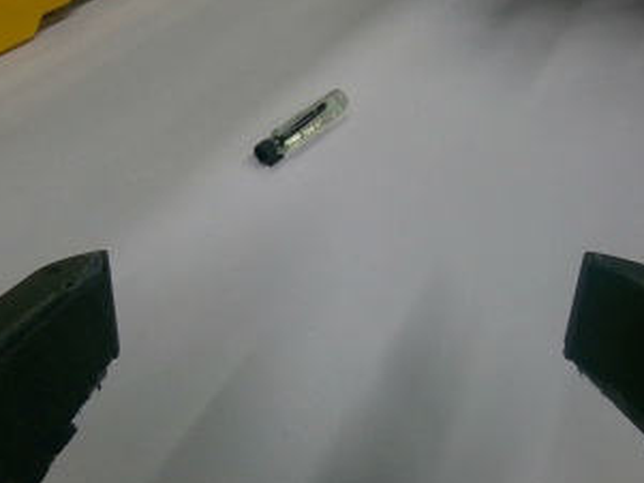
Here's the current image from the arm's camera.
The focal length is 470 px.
The distance between the camera and the vial at pixel [302, 129] comes out to 19.1 cm.
The distance between the camera and the point at [529, 20] comes out to 29.1 cm.
The distance between the camera and the point at [538, 411] comes out to 14.3 cm.
The distance between the camera and the point at [253, 219] comes out to 16.9 cm.
The distance between the camera and the point at [503, 22] comes out to 28.5 cm.
The distance between the camera and the point at [319, 383] comes out to 13.7 cm.
